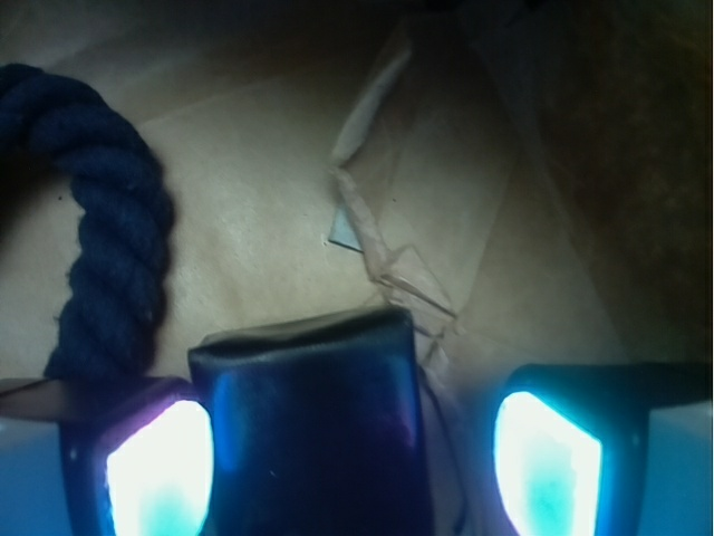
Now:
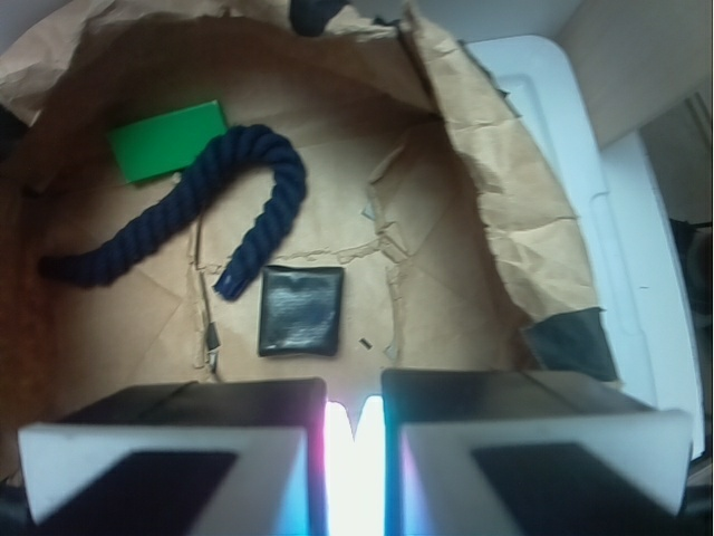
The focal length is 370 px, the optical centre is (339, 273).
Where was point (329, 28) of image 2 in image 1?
out of view
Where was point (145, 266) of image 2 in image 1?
out of view
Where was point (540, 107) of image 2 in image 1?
out of view
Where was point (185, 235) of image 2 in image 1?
out of view
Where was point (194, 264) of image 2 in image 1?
out of view
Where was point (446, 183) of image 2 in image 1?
[492, 141]
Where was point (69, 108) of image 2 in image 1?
out of view
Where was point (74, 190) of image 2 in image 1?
out of view
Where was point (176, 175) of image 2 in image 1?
out of view
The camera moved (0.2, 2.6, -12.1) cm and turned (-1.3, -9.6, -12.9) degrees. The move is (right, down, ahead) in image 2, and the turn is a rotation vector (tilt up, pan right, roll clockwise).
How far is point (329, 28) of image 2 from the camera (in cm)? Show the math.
In image 1: out of view, so can't triangulate
Depth by eye ≈ 11.0 cm
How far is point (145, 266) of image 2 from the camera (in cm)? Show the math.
In image 1: out of view, so can't triangulate
Depth by eye ≈ 20.5 cm
